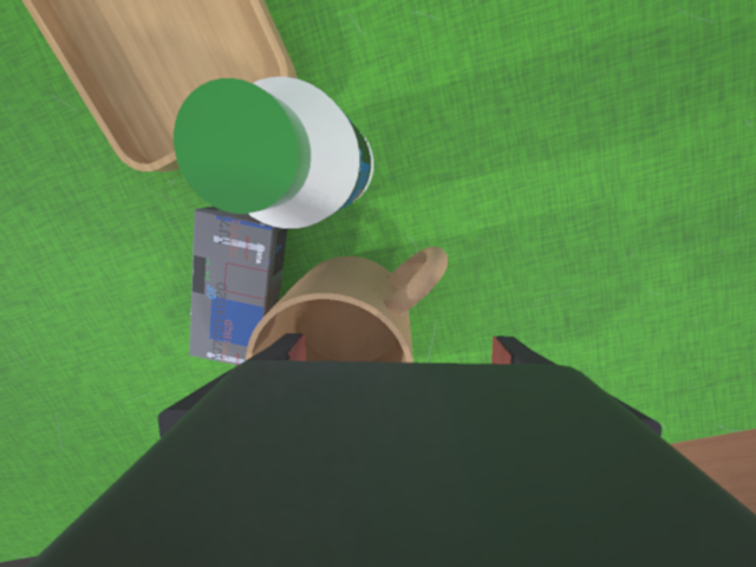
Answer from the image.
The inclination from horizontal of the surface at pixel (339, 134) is 65 degrees.
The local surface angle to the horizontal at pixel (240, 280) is 0 degrees.
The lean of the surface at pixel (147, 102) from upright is 90 degrees.
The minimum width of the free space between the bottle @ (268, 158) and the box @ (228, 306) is 0.7 inches.
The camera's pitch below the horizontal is 72 degrees.
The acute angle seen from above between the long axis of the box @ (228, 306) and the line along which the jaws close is 78 degrees.
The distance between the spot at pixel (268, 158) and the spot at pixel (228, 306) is 5.4 inches.
